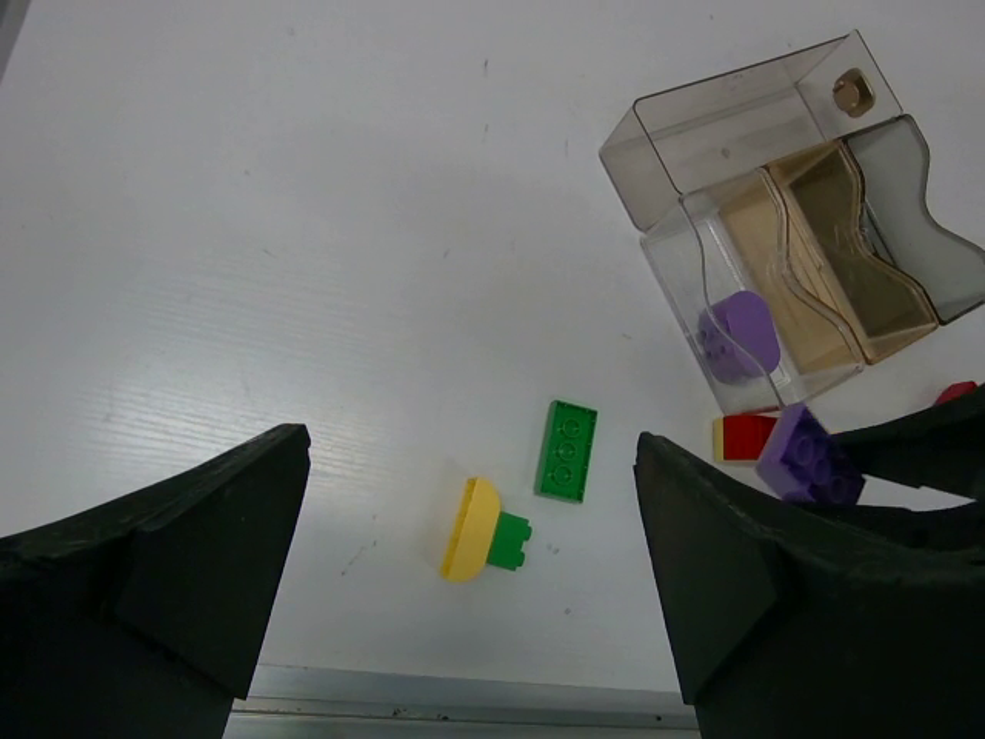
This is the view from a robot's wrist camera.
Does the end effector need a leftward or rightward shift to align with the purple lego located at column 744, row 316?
Easy: right.
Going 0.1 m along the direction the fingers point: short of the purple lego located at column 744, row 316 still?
yes
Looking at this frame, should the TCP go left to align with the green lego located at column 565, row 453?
no
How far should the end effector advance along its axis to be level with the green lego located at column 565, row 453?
Approximately 14 cm.
